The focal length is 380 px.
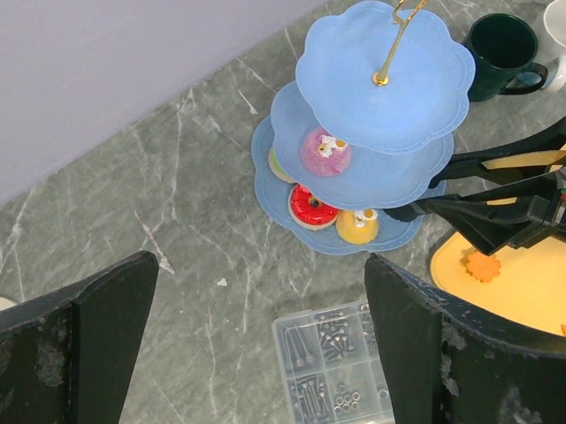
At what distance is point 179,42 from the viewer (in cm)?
50.1

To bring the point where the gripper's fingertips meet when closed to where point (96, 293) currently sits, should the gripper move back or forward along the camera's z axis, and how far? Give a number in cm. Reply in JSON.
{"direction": "back", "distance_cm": 5.0}

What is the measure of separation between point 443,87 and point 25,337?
13.81 inches

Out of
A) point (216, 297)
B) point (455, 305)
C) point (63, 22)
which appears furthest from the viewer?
point (216, 297)

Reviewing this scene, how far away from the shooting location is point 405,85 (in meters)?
0.34

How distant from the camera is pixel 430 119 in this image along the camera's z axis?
0.33m

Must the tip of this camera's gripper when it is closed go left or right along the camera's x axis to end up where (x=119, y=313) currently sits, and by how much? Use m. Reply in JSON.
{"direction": "left", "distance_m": 0.039}

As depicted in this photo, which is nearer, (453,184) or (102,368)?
(102,368)

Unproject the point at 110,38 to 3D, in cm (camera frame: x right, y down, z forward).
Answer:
(-19.9, -20.1, 43.5)

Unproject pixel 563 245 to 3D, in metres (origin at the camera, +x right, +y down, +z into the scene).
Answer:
(0.374, 0.044, 0.513)

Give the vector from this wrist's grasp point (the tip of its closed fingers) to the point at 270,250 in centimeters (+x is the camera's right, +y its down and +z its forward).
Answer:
(-0.8, 3.3, 36.0)

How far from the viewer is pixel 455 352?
7.6 cm

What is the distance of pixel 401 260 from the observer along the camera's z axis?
0.51 meters

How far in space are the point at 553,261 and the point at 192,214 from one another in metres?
0.48

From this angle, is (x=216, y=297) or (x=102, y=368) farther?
(x=216, y=297)

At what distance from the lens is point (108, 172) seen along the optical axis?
0.54 m

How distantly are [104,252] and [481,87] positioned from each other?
1.853ft

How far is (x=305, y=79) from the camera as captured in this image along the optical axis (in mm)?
323

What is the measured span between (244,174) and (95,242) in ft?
0.73

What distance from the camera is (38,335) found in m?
0.07

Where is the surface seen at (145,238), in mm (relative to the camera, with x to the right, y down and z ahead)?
(-186, 36, 510)

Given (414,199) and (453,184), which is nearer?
(414,199)

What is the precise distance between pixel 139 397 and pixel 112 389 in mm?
409

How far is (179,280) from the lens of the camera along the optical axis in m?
0.50

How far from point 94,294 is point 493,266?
51.3 centimetres

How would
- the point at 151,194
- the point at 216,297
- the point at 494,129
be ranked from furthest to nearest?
the point at 494,129 → the point at 151,194 → the point at 216,297

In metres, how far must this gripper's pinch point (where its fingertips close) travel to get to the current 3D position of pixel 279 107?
0.32
